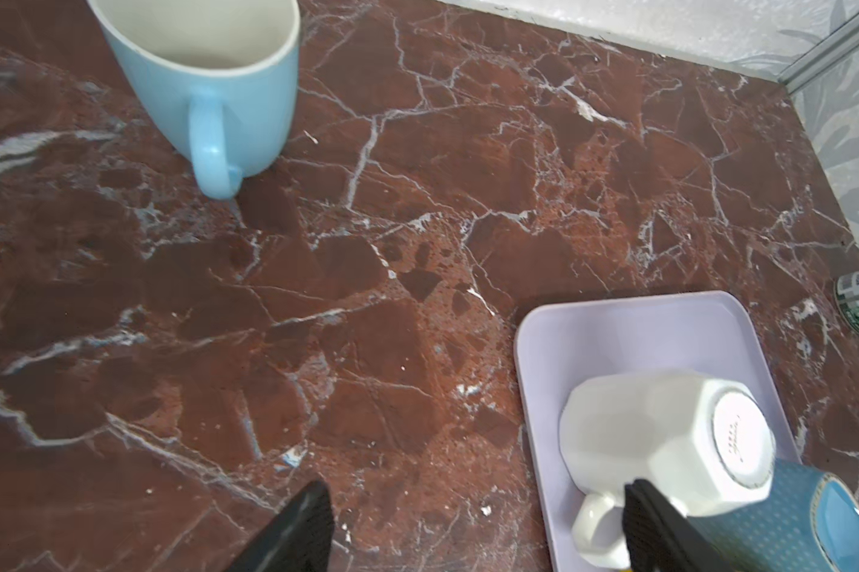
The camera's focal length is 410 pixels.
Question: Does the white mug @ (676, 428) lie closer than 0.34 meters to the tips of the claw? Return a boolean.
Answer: True

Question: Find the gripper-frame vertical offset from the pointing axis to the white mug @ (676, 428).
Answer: 0.078 meters down

